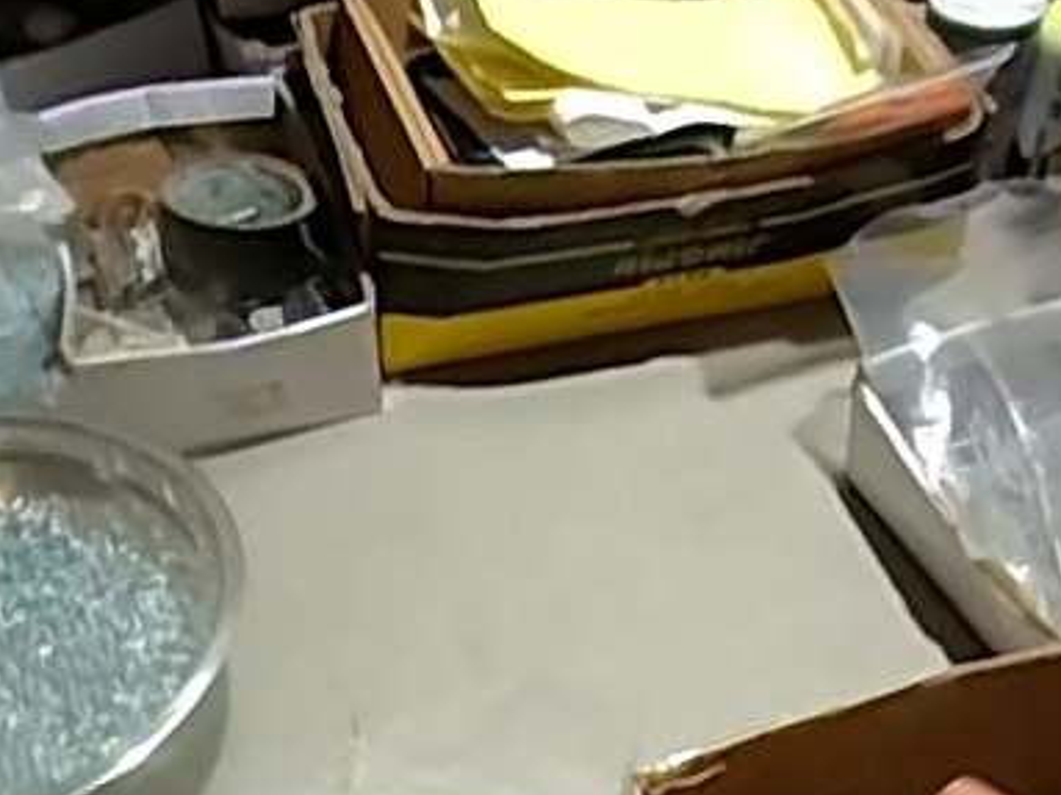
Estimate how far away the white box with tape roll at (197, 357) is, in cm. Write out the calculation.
Opposite edges: (206, 79), (206, 455)
True span ≈ 21.0 cm
Span in the image = 455 − 79 = 376 px
Focal length ≈ 1660 px
Distance = focal length × true span ÷ span in the image = 1660 × 21.0 ÷ 376 = 92.7 cm
